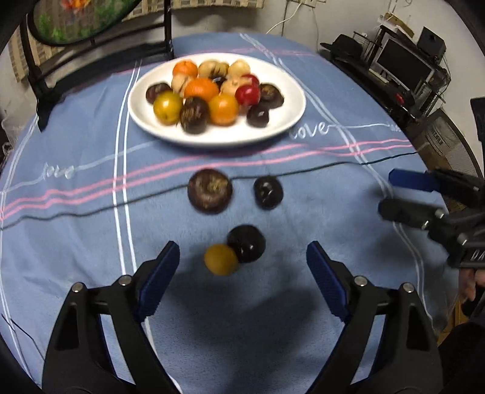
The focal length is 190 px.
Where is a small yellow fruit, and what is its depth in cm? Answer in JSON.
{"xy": [221, 262], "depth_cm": 13.3}
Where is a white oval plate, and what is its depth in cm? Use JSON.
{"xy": [283, 116], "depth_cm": 23.4}
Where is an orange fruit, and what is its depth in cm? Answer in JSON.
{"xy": [223, 107], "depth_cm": 19.4}
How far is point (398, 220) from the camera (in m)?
0.095
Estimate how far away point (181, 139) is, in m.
0.166
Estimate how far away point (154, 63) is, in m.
0.324
